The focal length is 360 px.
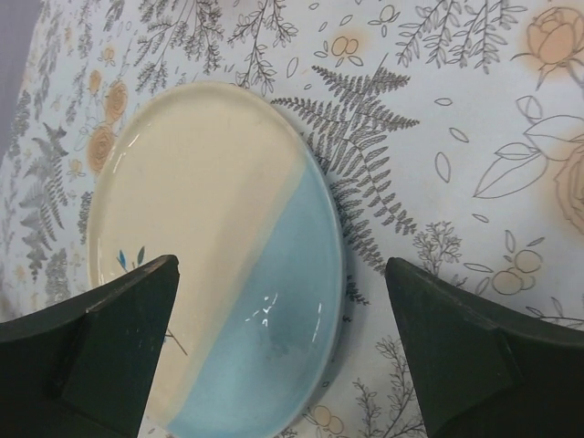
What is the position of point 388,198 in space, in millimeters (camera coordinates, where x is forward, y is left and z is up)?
(155, -45, 10)

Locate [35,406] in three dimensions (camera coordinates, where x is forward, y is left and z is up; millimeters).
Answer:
(68, 48, -35)

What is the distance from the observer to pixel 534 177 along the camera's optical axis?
0.413 ft

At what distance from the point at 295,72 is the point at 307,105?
1.9 cm

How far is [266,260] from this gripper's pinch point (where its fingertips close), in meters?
0.043

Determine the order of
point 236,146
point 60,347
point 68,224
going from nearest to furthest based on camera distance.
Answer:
point 60,347, point 236,146, point 68,224

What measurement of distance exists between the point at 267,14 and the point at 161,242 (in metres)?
0.154

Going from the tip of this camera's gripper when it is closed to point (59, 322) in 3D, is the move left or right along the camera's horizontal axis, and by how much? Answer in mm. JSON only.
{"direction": "left", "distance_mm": 49}

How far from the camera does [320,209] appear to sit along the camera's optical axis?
0.567 feet

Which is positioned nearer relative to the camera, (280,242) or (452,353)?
(452,353)

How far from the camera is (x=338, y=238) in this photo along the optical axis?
0.167m

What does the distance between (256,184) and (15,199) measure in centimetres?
33.2

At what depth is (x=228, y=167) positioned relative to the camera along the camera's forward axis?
207 mm

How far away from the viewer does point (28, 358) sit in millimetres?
65

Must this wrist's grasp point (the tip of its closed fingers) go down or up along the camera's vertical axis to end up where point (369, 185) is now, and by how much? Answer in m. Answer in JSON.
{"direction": "up", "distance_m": 0.034}

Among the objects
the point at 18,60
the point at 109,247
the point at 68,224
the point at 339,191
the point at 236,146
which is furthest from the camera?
the point at 18,60

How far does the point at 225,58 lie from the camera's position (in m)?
0.208

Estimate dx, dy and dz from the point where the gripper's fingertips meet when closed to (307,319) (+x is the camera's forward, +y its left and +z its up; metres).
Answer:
(0.027, -0.012, -0.030)

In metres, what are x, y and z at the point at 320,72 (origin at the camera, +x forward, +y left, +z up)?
(0.173, -0.017, 0.073)

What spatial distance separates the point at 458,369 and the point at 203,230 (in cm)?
16.3

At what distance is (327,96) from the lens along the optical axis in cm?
17.1

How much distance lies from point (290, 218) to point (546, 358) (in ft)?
0.435

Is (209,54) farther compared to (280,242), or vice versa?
(209,54)

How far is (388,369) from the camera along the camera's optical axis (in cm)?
15.5

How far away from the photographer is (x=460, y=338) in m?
0.089

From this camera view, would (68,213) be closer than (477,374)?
No

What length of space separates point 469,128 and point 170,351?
8.47 inches
